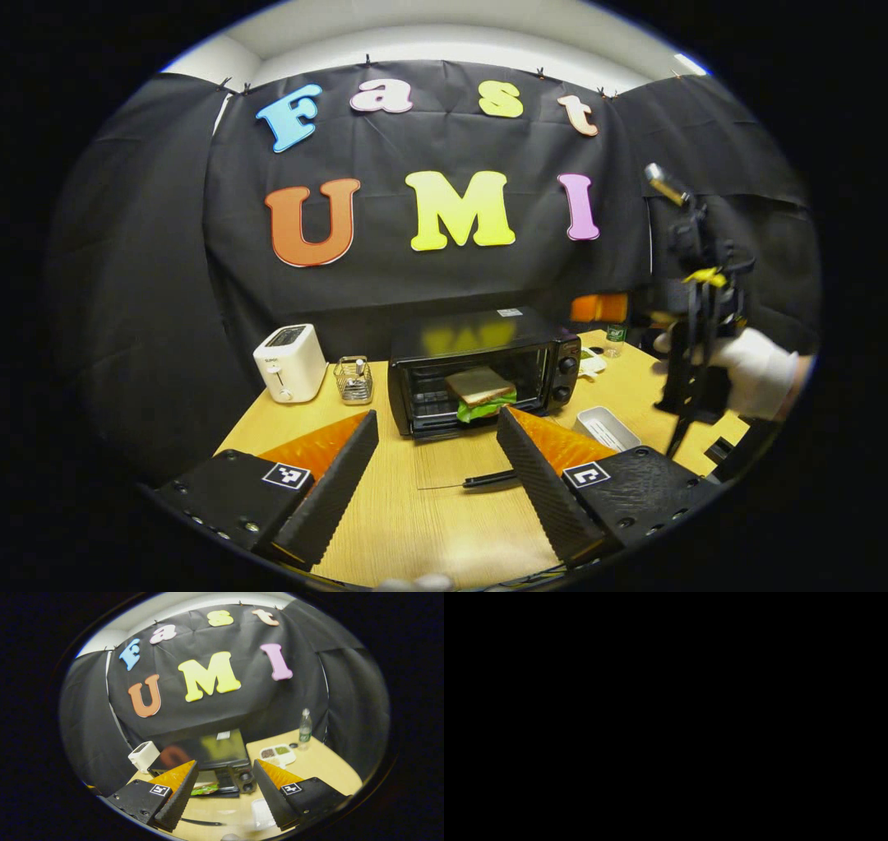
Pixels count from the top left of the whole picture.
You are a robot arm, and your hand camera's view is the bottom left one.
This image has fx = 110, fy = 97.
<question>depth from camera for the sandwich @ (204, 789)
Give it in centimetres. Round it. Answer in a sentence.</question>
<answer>The z-distance from the camera to the sandwich @ (204, 789) is 33 centimetres.</answer>
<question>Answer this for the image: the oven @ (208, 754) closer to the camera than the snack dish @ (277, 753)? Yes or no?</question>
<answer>yes</answer>
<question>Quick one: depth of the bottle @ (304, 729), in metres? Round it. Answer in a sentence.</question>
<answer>The bottle @ (304, 729) lies at roughly 0.41 metres from the camera.</answer>
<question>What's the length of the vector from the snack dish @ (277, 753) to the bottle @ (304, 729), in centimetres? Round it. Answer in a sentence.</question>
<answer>The bottle @ (304, 729) lies at a distance from the snack dish @ (277, 753) of about 19 centimetres.</answer>
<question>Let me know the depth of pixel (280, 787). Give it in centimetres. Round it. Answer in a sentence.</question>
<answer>Pixel (280, 787) sits 7 centimetres from the camera.</answer>
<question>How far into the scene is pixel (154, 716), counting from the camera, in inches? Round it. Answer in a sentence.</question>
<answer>Pixel (154, 716) sits 27 inches from the camera.</answer>
